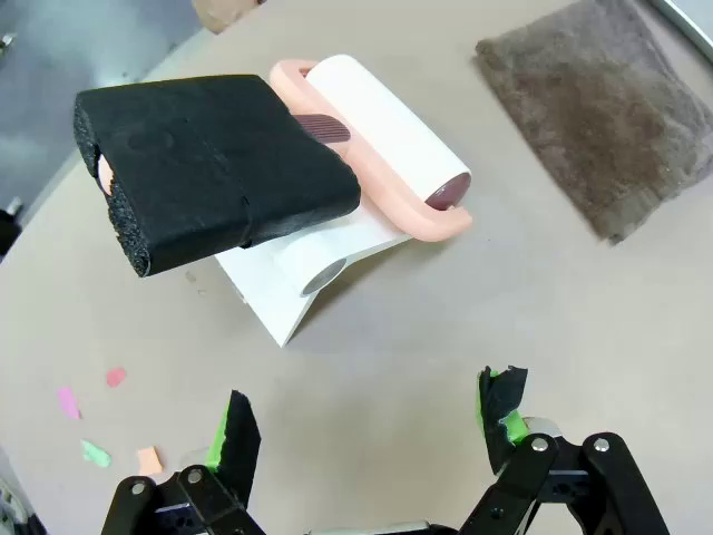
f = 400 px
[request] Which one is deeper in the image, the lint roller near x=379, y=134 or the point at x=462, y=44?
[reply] The point at x=462, y=44
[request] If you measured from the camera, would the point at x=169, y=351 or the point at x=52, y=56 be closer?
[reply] The point at x=169, y=351
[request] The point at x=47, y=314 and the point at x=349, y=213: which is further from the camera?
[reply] The point at x=47, y=314
